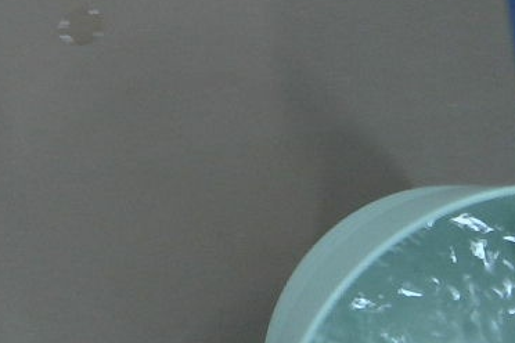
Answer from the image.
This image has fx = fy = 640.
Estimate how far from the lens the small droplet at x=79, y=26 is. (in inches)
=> 8.1
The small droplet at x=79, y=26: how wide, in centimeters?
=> 1.4
